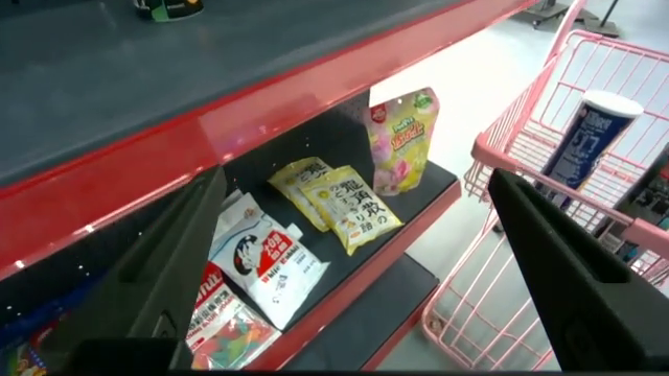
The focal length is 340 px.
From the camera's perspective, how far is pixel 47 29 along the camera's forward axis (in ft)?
1.074

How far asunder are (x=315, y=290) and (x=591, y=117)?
1.517ft

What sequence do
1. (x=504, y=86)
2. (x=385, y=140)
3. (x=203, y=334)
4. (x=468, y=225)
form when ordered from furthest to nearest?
(x=504, y=86), (x=468, y=225), (x=385, y=140), (x=203, y=334)

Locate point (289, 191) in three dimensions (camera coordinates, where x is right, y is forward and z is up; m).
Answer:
(-0.088, 0.692, 0.008)

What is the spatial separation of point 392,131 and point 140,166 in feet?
1.601

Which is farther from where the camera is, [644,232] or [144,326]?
[644,232]

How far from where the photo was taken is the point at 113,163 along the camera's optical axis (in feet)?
0.647

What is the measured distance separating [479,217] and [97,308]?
1.312 meters

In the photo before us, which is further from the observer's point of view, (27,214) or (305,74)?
(305,74)

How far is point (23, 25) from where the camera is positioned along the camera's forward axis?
0.337 metres

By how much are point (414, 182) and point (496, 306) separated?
55.8 centimetres

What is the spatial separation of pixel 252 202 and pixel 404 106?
12.99 inches

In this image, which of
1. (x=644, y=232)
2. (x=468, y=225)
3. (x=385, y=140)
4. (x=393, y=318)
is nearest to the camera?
(x=644, y=232)

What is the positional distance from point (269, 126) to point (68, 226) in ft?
0.448

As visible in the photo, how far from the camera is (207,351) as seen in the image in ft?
1.569

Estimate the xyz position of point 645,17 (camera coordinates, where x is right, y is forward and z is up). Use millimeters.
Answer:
(2828, 3072, 1624)

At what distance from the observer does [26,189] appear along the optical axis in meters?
0.177

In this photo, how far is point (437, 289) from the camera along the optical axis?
94.3 cm

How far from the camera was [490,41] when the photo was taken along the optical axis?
249.1 centimetres

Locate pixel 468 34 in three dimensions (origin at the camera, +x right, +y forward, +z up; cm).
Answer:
(15.2, 37.9, 18.0)

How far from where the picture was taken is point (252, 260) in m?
0.552

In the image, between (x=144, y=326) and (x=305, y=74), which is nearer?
(x=144, y=326)

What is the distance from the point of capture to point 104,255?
551 mm
